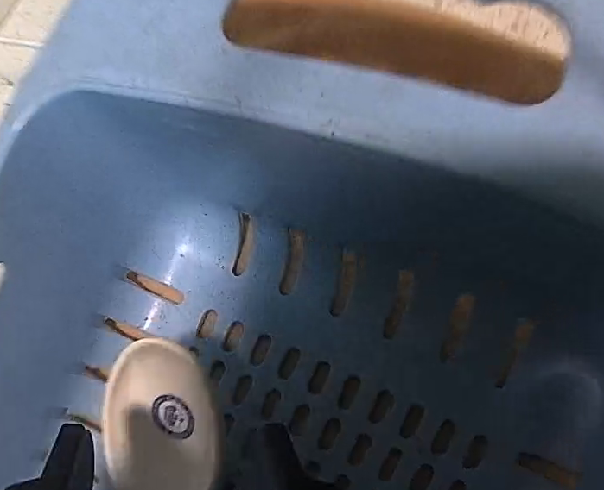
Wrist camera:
3D dist the spot at pixel x=22, y=165 to the spot at pixel x=96, y=181: 0.024 meters
sensor-to-spot at pixel x=285, y=479 distance: 0.092 meters
the spot at pixel x=160, y=369 distance from viewpoint: 0.139 meters
the spot at pixel x=142, y=249 range from camera: 0.171 meters
the spot at pixel x=142, y=249 distance from the spot at pixel x=505, y=488: 0.135 meters
the spot at pixel x=22, y=165 depth from viewpoint: 0.124 meters
